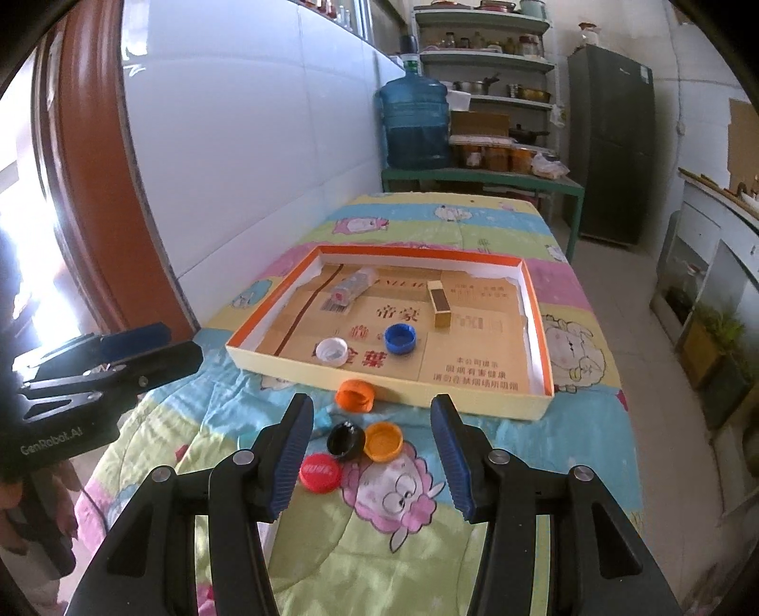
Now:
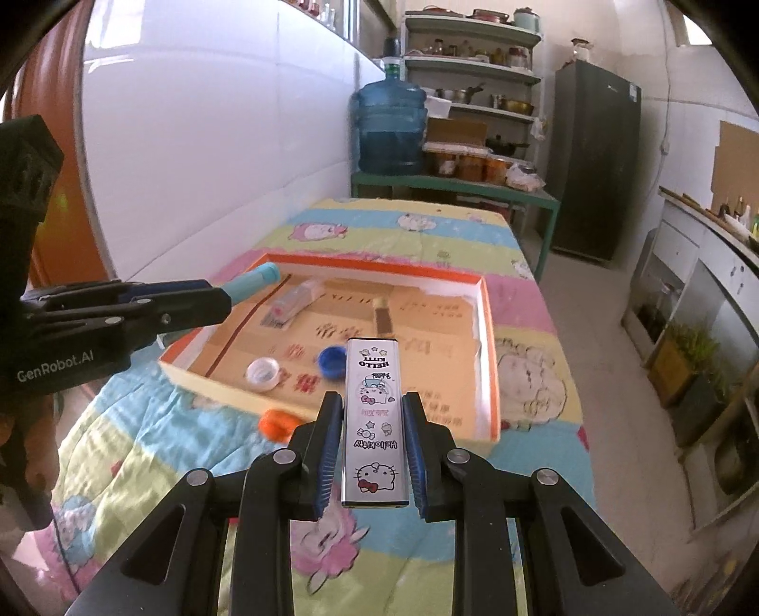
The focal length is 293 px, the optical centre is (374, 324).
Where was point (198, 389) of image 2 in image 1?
[265, 371]
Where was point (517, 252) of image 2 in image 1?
[550, 238]
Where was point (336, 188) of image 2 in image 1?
[368, 184]
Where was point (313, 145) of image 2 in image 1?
[345, 143]
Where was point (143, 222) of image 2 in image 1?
[195, 219]
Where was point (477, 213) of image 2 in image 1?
[508, 202]
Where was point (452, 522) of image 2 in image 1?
hidden
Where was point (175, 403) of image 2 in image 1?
[243, 385]
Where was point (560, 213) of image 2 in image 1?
[586, 200]
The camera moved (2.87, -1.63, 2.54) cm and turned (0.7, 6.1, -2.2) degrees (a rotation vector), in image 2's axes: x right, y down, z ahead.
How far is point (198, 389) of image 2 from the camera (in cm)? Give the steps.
Match in image 1: (265, 371)
Lens distortion: too large to triangulate
Depth by eye: about 22.6 cm
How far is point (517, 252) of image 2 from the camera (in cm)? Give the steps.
Match in image 1: (550, 238)
Lens distortion: too large to triangulate
Depth by eye: about 48.8 cm
